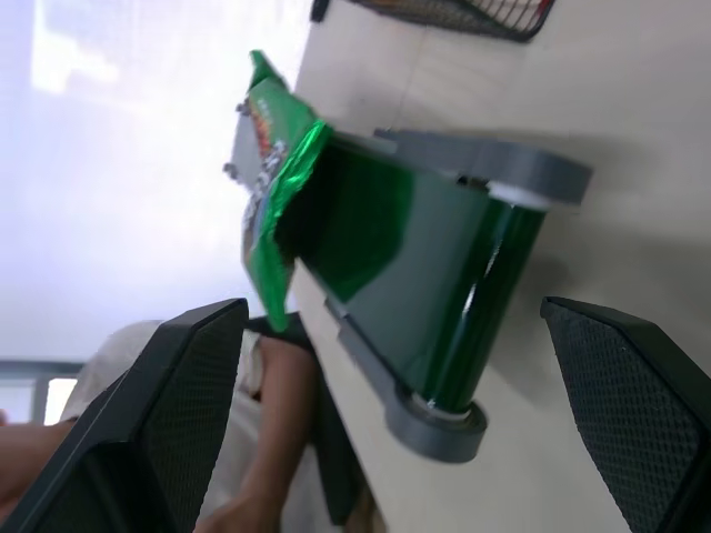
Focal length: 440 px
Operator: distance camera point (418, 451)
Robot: Roughly 15.3 cm from the viewpoint.
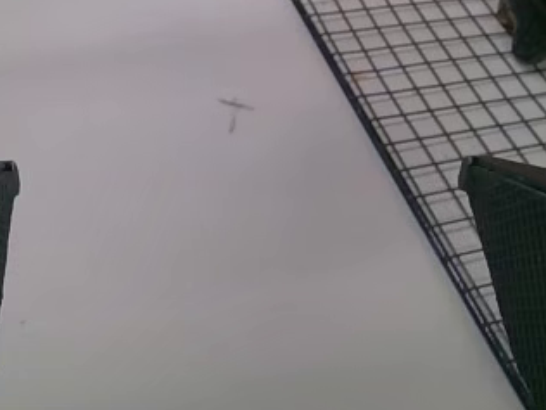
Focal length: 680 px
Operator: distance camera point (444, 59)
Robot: Roughly 30.7 cm from the viewpoint.
